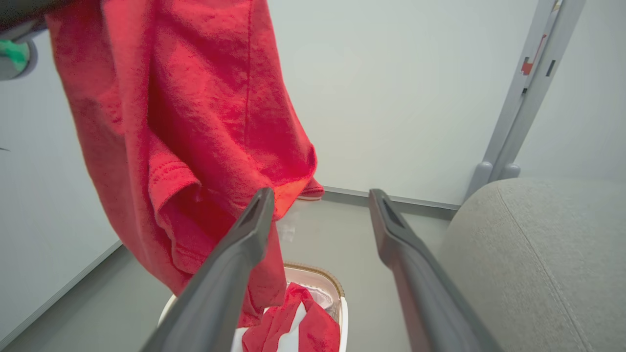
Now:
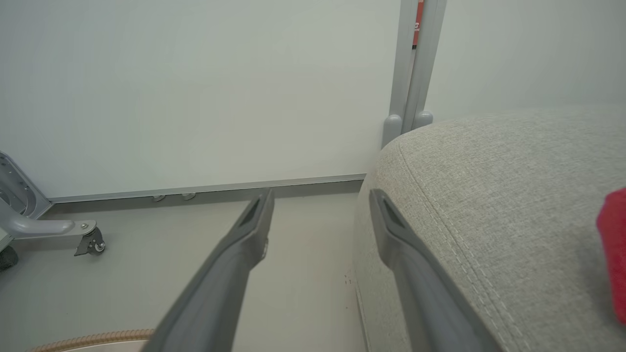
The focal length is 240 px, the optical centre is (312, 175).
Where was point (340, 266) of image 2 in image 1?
hidden
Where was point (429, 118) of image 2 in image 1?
[517, 171]
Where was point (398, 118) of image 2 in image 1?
[489, 165]
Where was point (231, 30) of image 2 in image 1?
[377, 83]
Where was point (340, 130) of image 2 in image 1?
[437, 165]
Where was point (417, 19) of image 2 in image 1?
[523, 94]
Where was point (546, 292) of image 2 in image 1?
[572, 268]
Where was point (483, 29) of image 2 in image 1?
[579, 109]
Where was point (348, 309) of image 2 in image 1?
hidden
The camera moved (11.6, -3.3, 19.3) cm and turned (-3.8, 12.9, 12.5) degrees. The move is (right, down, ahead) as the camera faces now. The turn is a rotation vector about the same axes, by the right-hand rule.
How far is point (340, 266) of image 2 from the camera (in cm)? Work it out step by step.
Same point in image 1: hidden, so can't triangulate
Estimated depth ≈ 50.0 cm
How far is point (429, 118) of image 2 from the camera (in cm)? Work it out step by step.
Same point in image 1: (517, 171)
Lens distortion: small
With the camera's turn undone = (517, 171) rotated by (3.8, -12.9, -12.5) degrees = (433, 124)
Shift in y = 124 - 118 = 6 px, too small to triangulate
Estimated depth ≈ 53.7 cm
